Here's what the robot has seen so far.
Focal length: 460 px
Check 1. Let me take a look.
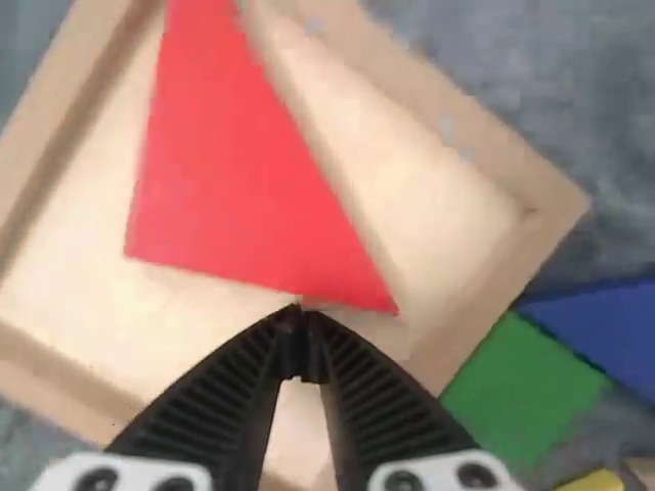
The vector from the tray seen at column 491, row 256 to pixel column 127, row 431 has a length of 92 millimeters.
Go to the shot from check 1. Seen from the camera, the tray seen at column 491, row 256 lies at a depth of 121 millimeters.
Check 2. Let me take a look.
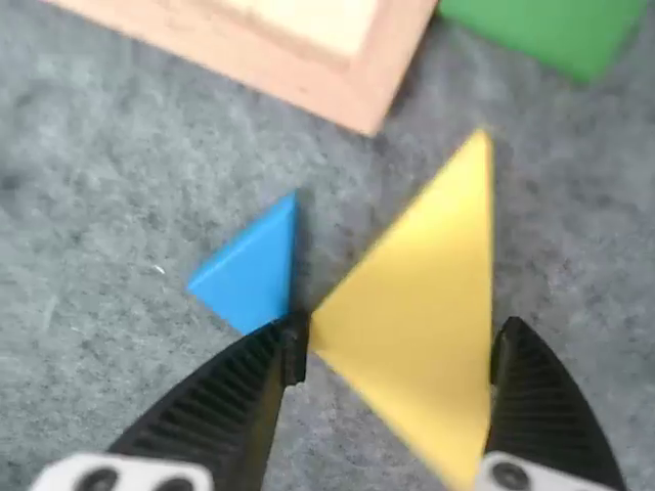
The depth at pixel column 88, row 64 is 94 millimeters.
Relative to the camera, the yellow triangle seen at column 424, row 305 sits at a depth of 108 millimeters.
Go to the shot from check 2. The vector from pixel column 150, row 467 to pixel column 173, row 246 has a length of 55 millimeters.
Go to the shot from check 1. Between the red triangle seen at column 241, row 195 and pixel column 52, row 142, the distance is 44 millimeters.
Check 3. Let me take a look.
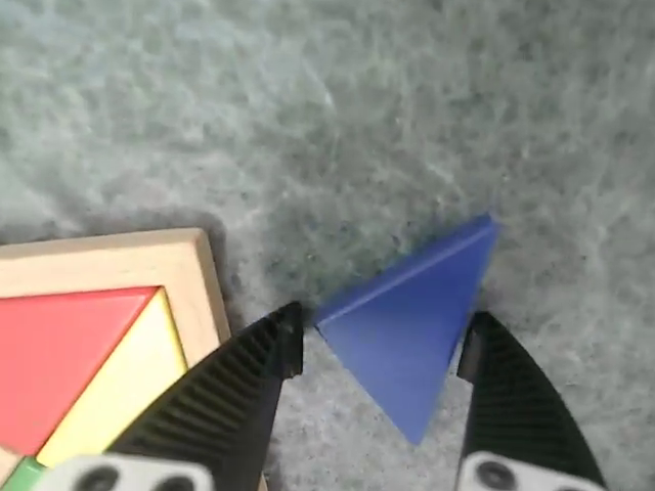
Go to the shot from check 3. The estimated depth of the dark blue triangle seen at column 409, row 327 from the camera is 108 millimeters.
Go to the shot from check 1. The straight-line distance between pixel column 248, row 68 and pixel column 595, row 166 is 90 millimeters.
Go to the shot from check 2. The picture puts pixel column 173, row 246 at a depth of 113 millimeters.
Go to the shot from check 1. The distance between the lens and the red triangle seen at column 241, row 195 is 116 millimeters.
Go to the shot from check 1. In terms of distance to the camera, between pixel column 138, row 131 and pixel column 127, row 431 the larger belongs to pixel column 138, row 131.
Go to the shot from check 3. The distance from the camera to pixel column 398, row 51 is 92 millimeters.
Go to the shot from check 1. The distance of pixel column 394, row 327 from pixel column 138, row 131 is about 84 millimeters.
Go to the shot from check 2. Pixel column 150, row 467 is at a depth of 71 millimeters.
